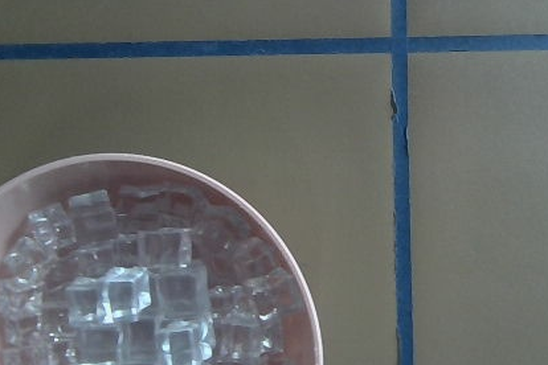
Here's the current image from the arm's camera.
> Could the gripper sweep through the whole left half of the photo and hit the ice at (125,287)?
yes
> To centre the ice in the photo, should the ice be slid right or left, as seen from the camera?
right
